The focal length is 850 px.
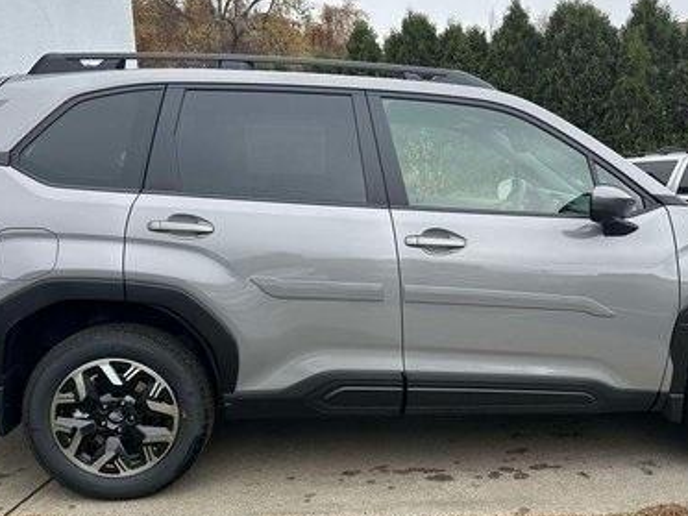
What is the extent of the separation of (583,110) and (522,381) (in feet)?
39.5

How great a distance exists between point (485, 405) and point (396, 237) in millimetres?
874

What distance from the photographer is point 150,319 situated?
383 centimetres

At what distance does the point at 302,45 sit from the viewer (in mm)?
33528

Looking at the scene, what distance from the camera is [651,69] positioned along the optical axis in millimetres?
14427

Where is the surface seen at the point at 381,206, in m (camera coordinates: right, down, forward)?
(0.17, -0.23, 3.75)

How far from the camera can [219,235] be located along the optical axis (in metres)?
3.68

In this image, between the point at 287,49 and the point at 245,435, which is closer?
the point at 245,435

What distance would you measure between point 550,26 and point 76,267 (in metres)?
13.3

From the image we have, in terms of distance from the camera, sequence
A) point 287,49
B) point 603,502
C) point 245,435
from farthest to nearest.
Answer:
point 287,49 > point 245,435 > point 603,502

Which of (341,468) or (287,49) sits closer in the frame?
(341,468)

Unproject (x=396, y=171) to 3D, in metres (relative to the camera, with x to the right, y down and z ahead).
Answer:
(0.24, -0.39, 3.83)

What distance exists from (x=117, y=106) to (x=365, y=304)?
140 centimetres

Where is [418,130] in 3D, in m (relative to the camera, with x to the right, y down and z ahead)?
(0.35, -0.59, 3.96)

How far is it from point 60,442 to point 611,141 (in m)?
12.5

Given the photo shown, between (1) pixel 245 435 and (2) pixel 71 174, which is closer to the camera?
(2) pixel 71 174

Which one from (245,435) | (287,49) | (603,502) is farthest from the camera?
(287,49)

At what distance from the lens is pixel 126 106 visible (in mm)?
3889

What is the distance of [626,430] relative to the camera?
4.60m

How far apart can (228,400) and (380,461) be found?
916 millimetres

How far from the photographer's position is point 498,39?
1599 centimetres

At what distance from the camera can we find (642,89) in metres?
14.2

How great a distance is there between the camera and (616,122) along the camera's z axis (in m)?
14.5
